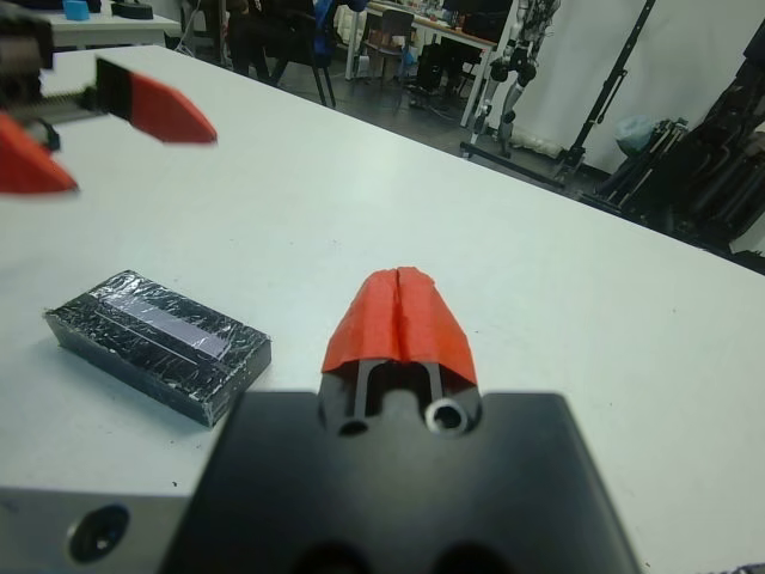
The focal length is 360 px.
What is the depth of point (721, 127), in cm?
137.6
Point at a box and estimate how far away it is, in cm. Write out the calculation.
Location: (161, 347)
Edge pixels: (78, 296), (248, 387)
Size in pixels = sqrt((248 - 78)^2 + (387 - 296)^2) = 193 px
Physical size: about 11.5 cm
Depth = focal length * physical size / size in pixels = 360 * 11.5 / 193 = 21.5 cm
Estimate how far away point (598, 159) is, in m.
3.05
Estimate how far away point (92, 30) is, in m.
0.81
